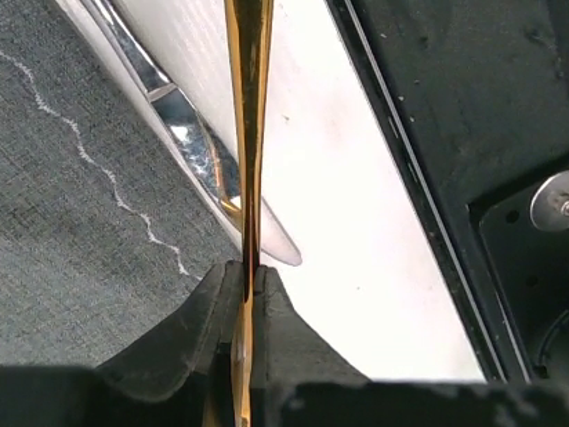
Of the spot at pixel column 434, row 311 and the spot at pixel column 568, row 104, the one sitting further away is the spot at pixel column 434, row 311.
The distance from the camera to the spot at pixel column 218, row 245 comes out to 8.6 inches.
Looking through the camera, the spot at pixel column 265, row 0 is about 4.1 inches away.
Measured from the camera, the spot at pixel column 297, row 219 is 8.7 inches away.
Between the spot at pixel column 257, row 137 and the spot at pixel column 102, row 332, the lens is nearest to the spot at pixel column 257, row 137.
